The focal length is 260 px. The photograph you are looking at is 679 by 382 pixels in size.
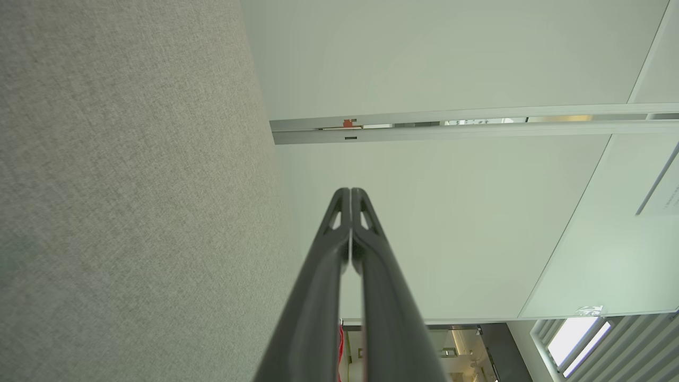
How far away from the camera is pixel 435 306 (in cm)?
116.9

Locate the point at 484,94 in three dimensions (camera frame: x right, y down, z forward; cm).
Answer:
(37.4, -22.4, 67.0)

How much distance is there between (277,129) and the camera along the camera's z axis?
0.754 m

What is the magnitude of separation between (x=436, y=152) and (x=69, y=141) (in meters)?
0.770

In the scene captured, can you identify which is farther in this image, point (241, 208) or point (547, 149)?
point (547, 149)

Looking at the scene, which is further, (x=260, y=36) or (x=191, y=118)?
(x=260, y=36)

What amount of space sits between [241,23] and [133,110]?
9.45 inches

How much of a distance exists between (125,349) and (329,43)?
659 mm

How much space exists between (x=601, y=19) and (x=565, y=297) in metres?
1.132

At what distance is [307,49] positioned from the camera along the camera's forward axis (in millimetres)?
640

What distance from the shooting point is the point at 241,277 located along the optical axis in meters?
0.295

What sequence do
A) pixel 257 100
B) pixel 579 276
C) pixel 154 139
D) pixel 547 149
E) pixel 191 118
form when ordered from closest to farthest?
pixel 154 139 < pixel 191 118 < pixel 257 100 < pixel 547 149 < pixel 579 276

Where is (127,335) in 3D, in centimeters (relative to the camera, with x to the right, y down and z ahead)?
(-13.4, 9.8, 15.6)

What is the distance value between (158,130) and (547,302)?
5.171 ft

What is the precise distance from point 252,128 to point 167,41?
0.519 feet

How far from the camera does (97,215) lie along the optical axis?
0.460 feet

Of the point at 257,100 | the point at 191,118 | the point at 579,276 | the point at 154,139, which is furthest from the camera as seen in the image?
the point at 579,276

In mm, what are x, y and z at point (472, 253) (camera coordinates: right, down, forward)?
(505, 281, 983)

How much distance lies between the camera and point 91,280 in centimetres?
13.6

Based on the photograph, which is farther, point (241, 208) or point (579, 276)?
point (579, 276)

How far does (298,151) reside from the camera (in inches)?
31.07

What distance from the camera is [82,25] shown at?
13.2 cm

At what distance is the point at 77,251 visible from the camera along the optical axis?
0.424 feet
